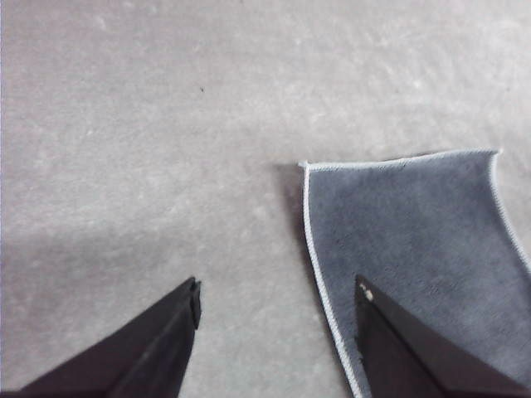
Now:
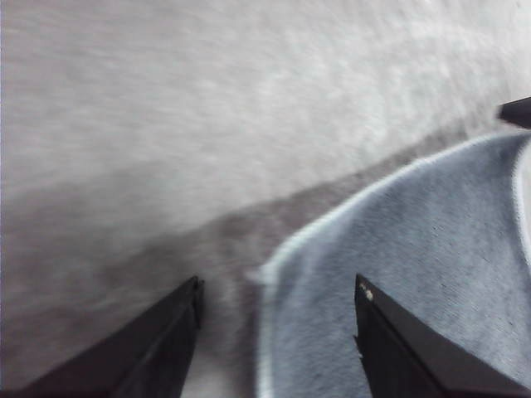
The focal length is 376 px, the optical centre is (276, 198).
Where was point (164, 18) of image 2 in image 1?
[270, 91]
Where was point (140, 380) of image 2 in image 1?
on the gripper
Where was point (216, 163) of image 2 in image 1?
[289, 144]
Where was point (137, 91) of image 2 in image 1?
[259, 114]
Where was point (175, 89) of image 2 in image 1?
[273, 115]
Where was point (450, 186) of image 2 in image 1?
[435, 182]
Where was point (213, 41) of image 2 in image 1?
[290, 99]
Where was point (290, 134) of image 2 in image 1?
[325, 138]
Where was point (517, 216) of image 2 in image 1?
[503, 214]
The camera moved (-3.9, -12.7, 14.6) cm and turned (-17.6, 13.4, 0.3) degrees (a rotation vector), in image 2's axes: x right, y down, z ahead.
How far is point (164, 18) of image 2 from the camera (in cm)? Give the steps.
Same point in image 1: (270, 91)
Lens distortion: small
Corrected for the turn = (270, 91) rotated by (17.6, -13.4, -0.3) degrees = (170, -58)
Shift in y = -58 − 18 = -76 px
Pixels from centre = -58 − 198 = -256 px
Depth = (focal length × move down − pixels from centre × move ahead) / shift = (376 × (-12.7) − (-256) × 14.6) / (-76) = (-4775.2 − (-3737.6)) / (-76) = -1037.6 / (-76) = 13.7 cm
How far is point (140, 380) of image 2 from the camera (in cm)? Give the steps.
Same point in image 1: it moves with the camera, so can't triangulate
Estimated depth ≈ 7.8 cm
